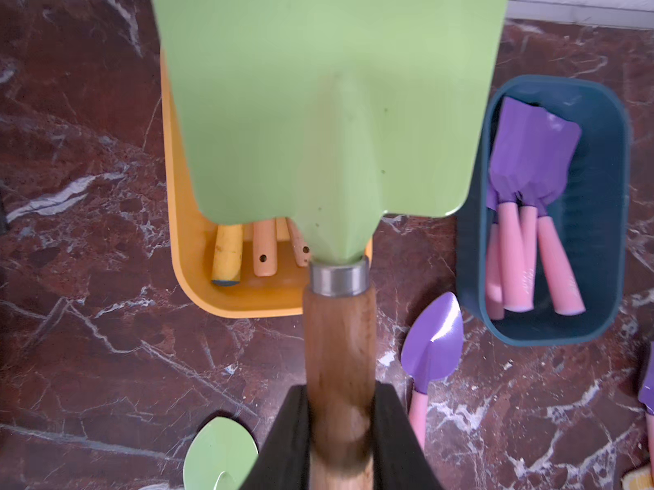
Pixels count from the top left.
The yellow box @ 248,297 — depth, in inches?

about 10.2 in

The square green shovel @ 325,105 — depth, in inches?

about 2.5 in

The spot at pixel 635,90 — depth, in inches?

about 13.3 in

